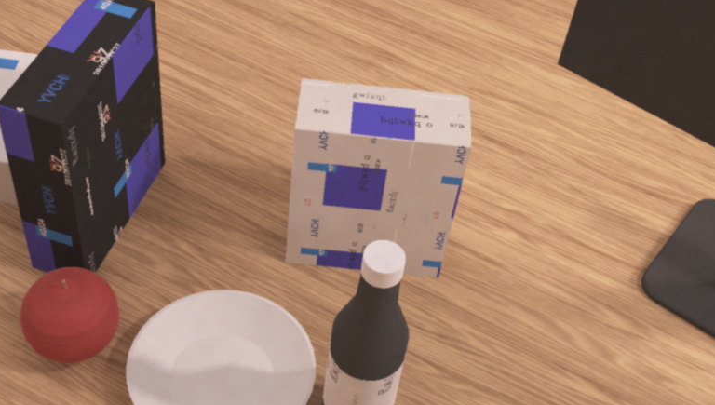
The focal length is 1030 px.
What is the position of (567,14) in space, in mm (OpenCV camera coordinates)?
(269, -241, 1315)

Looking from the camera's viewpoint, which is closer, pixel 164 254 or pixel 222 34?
pixel 164 254

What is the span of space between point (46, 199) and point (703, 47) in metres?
0.592

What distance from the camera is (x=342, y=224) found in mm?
958

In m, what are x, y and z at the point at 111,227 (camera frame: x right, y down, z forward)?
(-0.235, 0.024, 0.979)

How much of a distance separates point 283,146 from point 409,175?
245mm

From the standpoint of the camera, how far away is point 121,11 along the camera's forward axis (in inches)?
35.66

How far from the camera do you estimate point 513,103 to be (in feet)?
3.909

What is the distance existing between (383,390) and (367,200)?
194mm

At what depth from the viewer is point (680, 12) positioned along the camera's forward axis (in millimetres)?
905

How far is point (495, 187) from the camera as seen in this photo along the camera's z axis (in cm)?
109.9

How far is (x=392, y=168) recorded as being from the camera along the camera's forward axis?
35.36 inches

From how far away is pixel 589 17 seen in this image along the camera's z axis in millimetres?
967

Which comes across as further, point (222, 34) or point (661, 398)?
point (222, 34)

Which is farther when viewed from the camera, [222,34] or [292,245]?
[222,34]

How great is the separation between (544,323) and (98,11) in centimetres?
50.4

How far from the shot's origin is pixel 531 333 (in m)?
0.976
